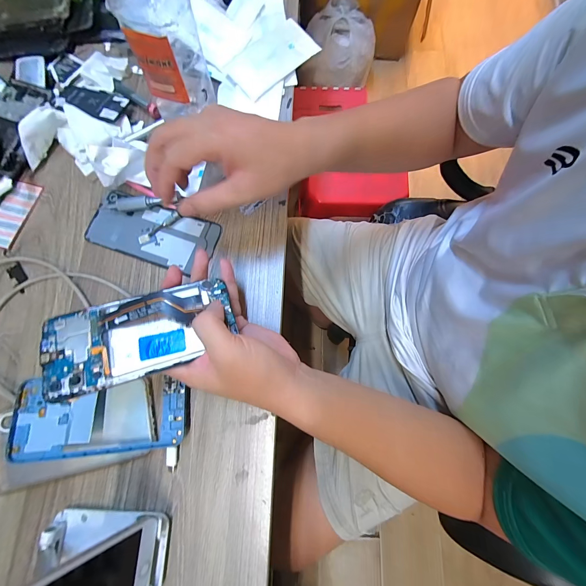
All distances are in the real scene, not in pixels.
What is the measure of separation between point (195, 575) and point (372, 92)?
1698 mm

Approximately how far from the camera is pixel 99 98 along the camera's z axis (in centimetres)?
37.1

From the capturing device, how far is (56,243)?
340mm

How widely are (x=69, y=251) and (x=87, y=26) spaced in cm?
33.7

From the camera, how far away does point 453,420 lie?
320mm

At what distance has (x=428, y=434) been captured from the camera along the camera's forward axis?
0.951ft

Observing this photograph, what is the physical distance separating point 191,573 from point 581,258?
414 mm

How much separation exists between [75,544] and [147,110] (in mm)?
488

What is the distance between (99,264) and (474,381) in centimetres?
43.3

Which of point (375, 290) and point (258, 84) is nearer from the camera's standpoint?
point (258, 84)

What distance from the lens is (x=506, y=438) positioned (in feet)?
0.822

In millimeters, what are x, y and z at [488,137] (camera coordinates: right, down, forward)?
(216, -172, 313)

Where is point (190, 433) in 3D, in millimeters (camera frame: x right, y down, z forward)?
(-104, 142, 287)

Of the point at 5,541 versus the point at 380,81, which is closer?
the point at 5,541

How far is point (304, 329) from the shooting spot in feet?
3.267

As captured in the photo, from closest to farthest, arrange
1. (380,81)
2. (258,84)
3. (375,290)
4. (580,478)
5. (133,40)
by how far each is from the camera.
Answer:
1. (580,478)
2. (133,40)
3. (258,84)
4. (375,290)
5. (380,81)

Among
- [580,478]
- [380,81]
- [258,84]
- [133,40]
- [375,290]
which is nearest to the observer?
[580,478]

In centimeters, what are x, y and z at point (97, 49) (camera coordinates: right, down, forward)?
(-28.6, -35.5, 41.4)

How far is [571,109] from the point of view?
0.206 meters

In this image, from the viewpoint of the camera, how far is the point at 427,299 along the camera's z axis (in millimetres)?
375

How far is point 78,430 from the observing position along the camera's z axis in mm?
275

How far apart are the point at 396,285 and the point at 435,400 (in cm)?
17.1

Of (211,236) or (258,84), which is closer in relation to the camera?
(211,236)
